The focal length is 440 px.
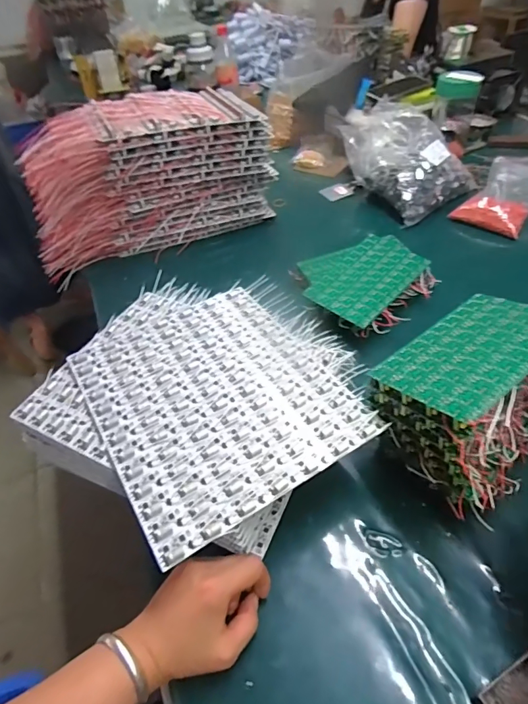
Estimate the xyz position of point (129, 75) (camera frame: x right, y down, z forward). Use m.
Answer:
(-0.420, -0.862, 1.362)

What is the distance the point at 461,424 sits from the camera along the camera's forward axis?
361 millimetres

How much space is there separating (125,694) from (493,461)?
37.7 cm

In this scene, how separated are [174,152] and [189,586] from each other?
2.188ft

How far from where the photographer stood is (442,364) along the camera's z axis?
1.380ft

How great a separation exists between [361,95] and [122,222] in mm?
681

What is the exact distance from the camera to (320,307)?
2.108 feet

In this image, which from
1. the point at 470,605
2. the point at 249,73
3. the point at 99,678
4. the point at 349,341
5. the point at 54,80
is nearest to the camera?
the point at 99,678

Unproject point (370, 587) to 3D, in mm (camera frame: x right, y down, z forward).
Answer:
(99, 219, 407)

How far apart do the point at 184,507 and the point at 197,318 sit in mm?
249

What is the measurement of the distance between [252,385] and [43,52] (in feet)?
7.979

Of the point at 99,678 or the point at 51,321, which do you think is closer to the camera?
the point at 99,678

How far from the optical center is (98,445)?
44.1 cm

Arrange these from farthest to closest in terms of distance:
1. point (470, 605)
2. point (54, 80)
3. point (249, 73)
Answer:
1. point (54, 80)
2. point (249, 73)
3. point (470, 605)

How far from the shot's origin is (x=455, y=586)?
1.369 feet

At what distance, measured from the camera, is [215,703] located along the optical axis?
13.88 inches

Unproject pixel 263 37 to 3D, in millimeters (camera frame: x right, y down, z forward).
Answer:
(-4, -1133, 1572)

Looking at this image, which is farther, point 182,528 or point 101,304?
point 101,304

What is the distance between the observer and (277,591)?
15.92 inches

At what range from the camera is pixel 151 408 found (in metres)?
0.458

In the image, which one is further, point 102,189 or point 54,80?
point 54,80

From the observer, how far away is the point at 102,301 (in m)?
0.725

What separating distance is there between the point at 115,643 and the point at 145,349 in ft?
0.957
